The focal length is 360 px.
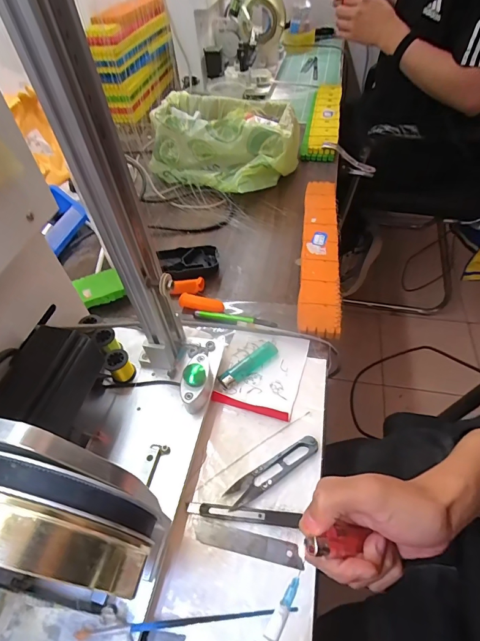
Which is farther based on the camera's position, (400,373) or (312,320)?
(400,373)

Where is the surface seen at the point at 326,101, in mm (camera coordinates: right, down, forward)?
(204, -518, 844)

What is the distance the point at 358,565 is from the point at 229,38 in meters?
1.147

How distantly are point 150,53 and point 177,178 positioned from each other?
1.434ft

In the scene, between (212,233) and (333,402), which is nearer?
(212,233)

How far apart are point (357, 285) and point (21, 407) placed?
3.965ft

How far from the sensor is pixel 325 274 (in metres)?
0.504

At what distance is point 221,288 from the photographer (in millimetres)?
526

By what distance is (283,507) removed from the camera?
32.8 cm

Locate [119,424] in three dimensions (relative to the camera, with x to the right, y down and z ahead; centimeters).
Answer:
(-12.5, 10.9, 37.1)

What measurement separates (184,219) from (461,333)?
1057 millimetres

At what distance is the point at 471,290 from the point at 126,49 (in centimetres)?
127.2

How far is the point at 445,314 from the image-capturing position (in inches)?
49.01

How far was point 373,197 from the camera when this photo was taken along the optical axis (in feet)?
3.333

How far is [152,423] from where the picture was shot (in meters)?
0.368

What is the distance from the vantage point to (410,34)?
75.8 centimetres

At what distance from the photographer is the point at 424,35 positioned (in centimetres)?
75.8

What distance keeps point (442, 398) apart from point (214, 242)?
0.891 metres

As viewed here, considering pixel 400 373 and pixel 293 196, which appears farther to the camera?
pixel 400 373

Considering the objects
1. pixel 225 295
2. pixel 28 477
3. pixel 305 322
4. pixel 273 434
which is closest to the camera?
pixel 28 477

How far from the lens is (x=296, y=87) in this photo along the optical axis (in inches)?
37.66

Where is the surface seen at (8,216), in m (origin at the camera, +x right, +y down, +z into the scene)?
(-0.178, -0.080, 0.274)

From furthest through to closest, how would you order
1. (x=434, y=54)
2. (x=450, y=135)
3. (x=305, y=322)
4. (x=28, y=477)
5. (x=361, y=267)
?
(x=361, y=267)
(x=450, y=135)
(x=434, y=54)
(x=305, y=322)
(x=28, y=477)
